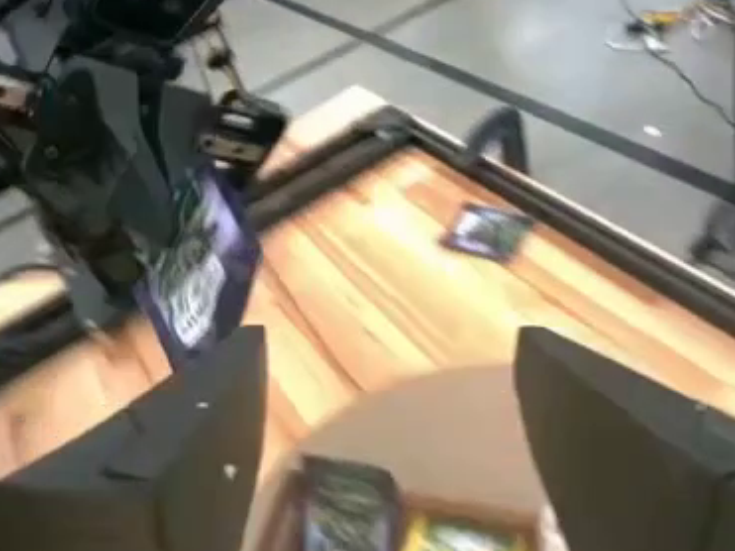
required lateral move for the dark navy blackcurrant tea packet seen at (199, 276): left
